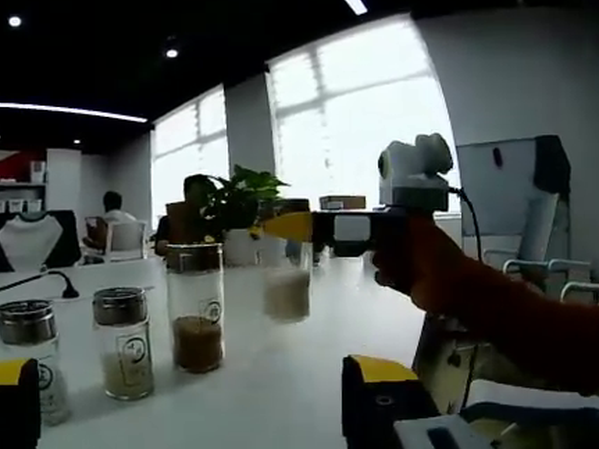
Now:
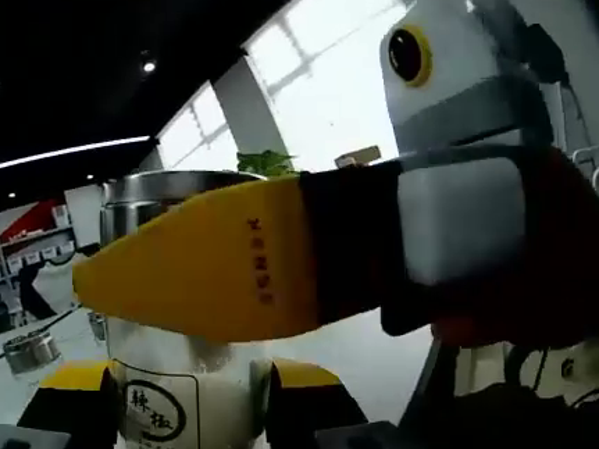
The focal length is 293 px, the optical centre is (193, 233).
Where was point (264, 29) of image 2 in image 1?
[294, 54]
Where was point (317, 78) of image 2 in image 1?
[328, 116]
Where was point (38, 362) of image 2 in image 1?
[36, 337]
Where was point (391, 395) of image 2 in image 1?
hidden
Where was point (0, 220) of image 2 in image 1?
out of view
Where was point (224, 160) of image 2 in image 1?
[214, 167]
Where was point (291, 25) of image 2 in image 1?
[321, 59]
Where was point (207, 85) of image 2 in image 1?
[219, 88]
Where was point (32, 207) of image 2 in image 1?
[12, 155]
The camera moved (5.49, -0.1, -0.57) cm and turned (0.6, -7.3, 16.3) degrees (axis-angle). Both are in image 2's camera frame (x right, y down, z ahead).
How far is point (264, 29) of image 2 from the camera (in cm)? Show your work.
Same point in image 1: (294, 54)
Lens distortion: too large to triangulate
Depth ≈ 236.4 cm
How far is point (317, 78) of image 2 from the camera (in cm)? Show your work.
Same point in image 1: (328, 116)
Lens distortion: too large to triangulate
Depth ≈ 215.7 cm
